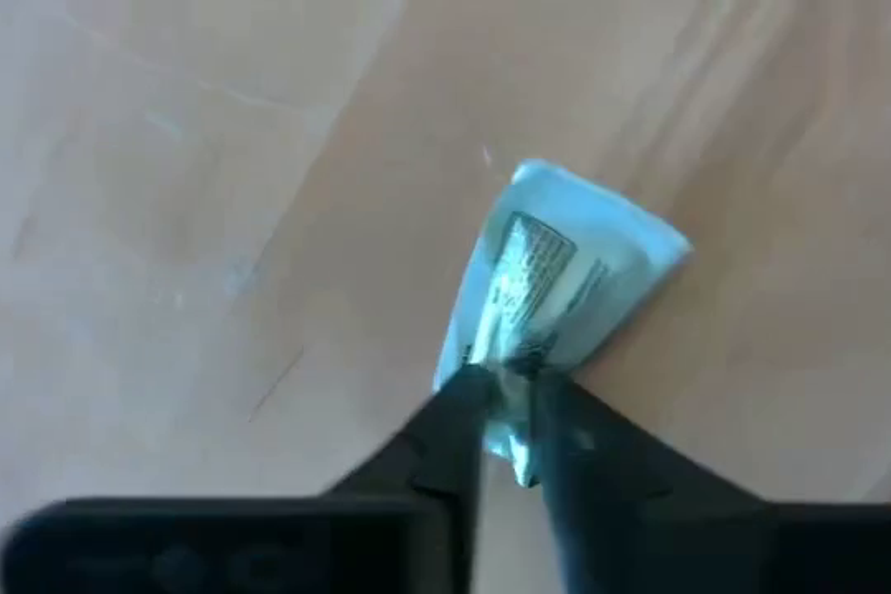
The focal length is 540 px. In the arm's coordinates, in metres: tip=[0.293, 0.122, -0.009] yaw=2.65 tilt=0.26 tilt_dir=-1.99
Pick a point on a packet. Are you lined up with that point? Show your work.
Packet: at (553, 282)
Where the gripper would land: (515, 395)
Error right in the picture ≈ 0.006 m
Error up in the picture ≈ 0.023 m
Picture right, in the arm's axes = (cos(yaw), sin(yaw)) = (cos(2.65), sin(2.65)) = (-0.882, 0.472)
Picture up, in the arm's axes = (-sin(yaw), cos(yaw)) = (-0.472, -0.882)
Move = error right × picture right + error up × picture up = 0.006 × (-0.882, 0.472) + 0.023 × (-0.472, -0.882) = (-0.016, -0.017) m
New position = tip + move = (0.293, 0.122) + (-0.016, -0.017) = (0.277, 0.105) m
Length of the move = √((-0.016)² + (-0.017)²) = 0.023 m
Lined up (within 0.02 m)? 0.023 ≥ 0.02, so no
